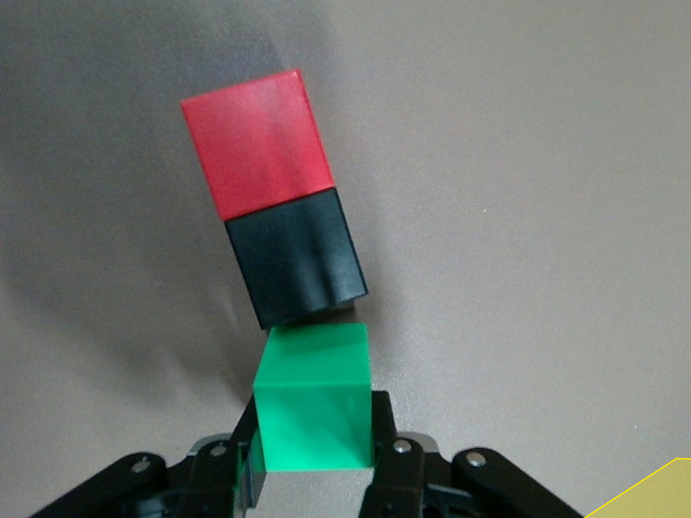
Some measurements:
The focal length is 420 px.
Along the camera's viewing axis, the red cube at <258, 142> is 5 in out.
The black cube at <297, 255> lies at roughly 5 in from the camera.
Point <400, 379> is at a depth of 7 in.
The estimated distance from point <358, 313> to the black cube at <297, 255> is 2 in.
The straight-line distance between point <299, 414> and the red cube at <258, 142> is 3 in.
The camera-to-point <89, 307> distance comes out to 6 in.
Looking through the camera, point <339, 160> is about 6 in away.
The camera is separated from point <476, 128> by 6 in.
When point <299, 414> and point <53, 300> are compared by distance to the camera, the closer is point <299, 414>.
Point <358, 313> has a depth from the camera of 6 in.
